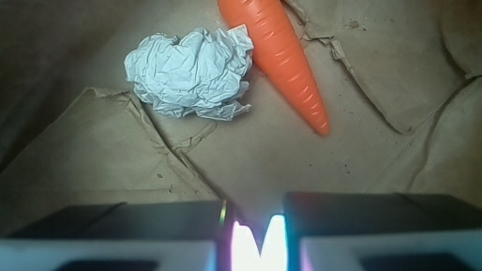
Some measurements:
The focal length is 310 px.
The real-world width of the paper at (193, 74) is close to 33 millimetres.
The estimate for the length of the paper at (193, 74) is 50 millimetres.
